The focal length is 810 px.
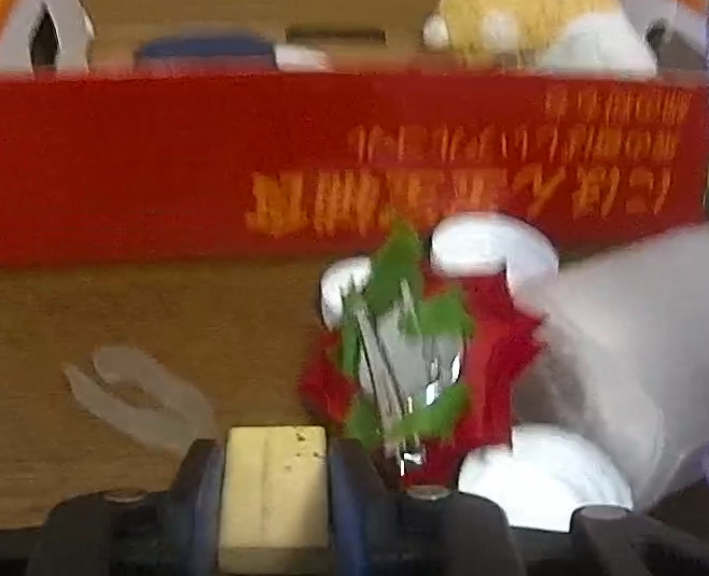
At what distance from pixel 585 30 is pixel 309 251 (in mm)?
198

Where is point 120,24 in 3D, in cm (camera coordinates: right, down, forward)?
(-12.8, -14.7, 41.6)

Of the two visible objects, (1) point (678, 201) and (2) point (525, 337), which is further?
(1) point (678, 201)

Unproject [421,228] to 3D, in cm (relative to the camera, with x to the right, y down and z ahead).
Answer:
(2.3, -2.0, 26.8)

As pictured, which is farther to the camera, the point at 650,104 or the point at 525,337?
the point at 650,104

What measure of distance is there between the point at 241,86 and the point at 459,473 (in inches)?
4.76

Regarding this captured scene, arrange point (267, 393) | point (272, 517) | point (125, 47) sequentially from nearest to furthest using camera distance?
point (272, 517)
point (267, 393)
point (125, 47)

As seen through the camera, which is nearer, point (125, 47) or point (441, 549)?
point (441, 549)

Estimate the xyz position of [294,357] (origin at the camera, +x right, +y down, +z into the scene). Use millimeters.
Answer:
(-17, 20, 228)

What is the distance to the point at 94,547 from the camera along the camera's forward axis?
0.09 metres

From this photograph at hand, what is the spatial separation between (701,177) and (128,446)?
8.73 inches

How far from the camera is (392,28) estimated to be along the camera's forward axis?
454 mm

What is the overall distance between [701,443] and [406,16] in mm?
336

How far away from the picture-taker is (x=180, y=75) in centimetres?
21.5

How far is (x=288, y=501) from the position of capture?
0.13 m

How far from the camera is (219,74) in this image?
21.7 centimetres

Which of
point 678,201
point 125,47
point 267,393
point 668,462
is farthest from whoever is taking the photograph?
point 125,47

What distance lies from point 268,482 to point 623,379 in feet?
0.29

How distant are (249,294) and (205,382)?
4.1 cm

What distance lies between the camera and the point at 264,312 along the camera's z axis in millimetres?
243

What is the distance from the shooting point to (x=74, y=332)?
0.745 ft

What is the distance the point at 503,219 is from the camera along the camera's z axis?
0.27 metres

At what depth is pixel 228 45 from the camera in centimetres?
34.8
